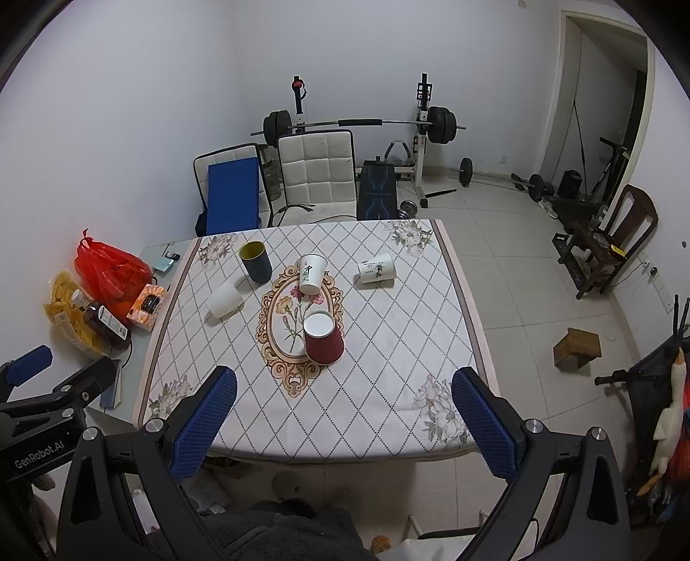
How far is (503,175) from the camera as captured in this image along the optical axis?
2483 millimetres

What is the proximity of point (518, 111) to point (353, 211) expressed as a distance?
2.31m

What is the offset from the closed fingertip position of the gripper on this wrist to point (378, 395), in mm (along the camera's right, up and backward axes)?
(76, -187, -421)

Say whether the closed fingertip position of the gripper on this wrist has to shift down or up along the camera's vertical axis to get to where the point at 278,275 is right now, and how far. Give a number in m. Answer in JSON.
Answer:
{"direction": "up", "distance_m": 0.090}

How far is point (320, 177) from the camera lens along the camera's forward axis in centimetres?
131.2

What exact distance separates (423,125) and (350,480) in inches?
95.28

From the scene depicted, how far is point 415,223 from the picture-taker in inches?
34.93

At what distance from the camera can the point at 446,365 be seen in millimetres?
579

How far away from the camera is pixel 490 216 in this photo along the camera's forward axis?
2.11 metres

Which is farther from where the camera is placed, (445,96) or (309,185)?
(445,96)

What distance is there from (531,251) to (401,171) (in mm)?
1415

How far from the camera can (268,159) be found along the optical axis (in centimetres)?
204.6

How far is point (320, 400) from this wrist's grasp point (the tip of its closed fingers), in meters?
0.47

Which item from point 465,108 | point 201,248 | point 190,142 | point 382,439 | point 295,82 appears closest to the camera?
point 382,439

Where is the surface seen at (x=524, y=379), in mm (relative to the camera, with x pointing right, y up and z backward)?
(1047, -500, -1215)

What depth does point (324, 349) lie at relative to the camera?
547mm

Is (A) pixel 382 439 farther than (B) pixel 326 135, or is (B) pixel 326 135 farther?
(B) pixel 326 135

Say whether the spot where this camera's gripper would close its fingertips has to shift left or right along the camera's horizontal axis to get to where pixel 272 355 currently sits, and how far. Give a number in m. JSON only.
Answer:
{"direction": "left", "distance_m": 0.174}

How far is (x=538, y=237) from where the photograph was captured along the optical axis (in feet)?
6.38

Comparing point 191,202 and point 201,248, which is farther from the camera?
point 191,202

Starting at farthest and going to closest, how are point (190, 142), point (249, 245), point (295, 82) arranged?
1. point (295, 82)
2. point (190, 142)
3. point (249, 245)

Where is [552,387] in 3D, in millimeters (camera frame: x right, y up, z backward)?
(1255, -568, -1148)

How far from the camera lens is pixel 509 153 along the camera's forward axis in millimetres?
2256

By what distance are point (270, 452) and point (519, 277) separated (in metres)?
1.95

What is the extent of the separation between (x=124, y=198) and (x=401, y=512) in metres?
1.73

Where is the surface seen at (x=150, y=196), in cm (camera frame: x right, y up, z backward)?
(-83.2, 41.8, -86.4)

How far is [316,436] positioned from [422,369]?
0.931 feet
